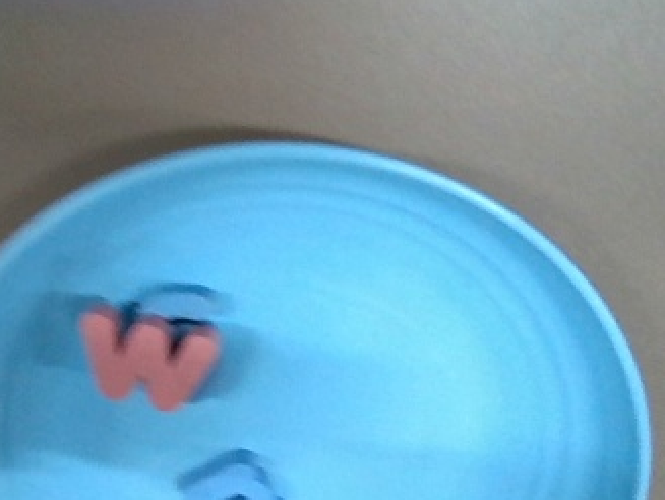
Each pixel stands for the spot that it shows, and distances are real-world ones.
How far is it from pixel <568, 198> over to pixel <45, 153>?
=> It comes to 13.3 cm.
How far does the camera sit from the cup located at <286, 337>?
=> I don't see the cup anywhere in the frame.
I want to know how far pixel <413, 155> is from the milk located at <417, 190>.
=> I can't spot any milk.
